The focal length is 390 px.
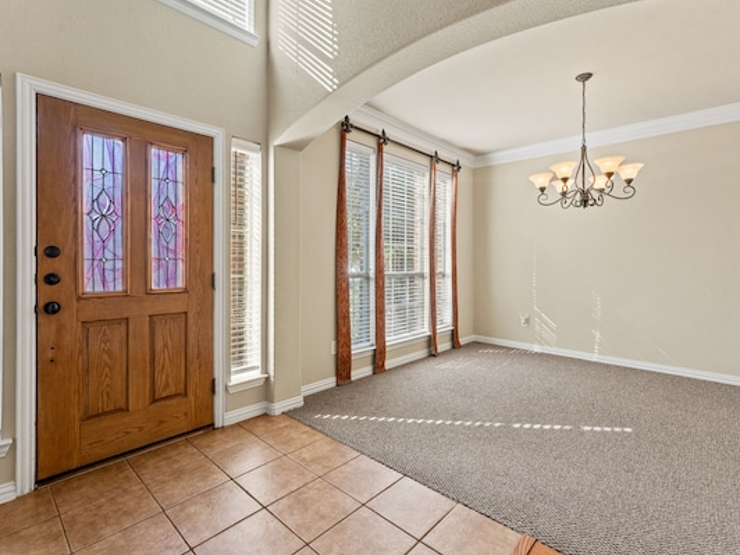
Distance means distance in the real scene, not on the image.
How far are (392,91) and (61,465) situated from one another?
355 cm

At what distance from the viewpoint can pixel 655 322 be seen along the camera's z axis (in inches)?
165

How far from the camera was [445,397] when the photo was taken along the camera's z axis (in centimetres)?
343

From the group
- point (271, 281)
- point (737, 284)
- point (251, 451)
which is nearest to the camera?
point (251, 451)

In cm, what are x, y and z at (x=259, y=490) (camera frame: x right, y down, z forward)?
(-59, 113, 205)

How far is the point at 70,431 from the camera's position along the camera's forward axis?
2161mm

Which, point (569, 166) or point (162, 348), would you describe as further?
point (569, 166)

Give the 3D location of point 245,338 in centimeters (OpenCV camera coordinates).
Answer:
(-97, 48, 303)

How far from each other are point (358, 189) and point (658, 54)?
263cm

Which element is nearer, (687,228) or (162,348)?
(162,348)

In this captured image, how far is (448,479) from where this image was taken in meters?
2.13

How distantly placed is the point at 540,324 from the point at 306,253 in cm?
334

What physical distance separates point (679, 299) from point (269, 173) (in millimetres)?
4354

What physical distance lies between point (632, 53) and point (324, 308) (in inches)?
124

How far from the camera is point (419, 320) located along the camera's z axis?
4.86m

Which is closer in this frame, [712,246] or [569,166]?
[569,166]

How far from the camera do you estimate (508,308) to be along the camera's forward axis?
5376mm

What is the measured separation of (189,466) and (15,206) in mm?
1661

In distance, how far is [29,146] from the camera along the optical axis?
200cm

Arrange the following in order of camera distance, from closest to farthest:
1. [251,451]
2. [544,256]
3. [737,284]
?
[251,451] → [737,284] → [544,256]

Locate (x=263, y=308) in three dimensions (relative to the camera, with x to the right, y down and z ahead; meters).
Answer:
(-0.84, 0.24, 3.06)

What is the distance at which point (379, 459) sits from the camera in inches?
92.8

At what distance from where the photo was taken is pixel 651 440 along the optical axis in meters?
2.57
